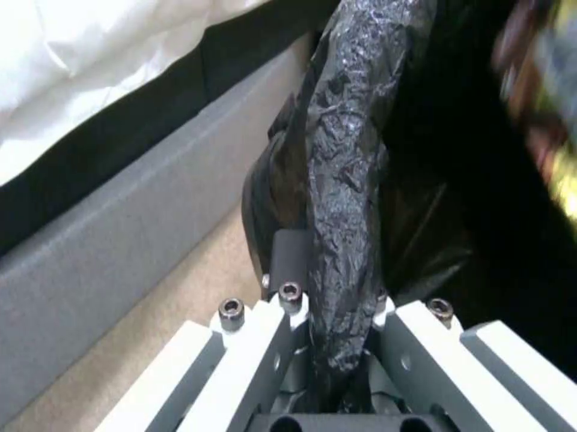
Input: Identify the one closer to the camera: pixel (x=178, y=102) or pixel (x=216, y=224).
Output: pixel (x=178, y=102)
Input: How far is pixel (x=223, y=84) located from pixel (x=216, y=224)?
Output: 0.217 meters
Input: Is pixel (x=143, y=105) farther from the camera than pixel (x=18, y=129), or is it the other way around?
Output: pixel (x=143, y=105)
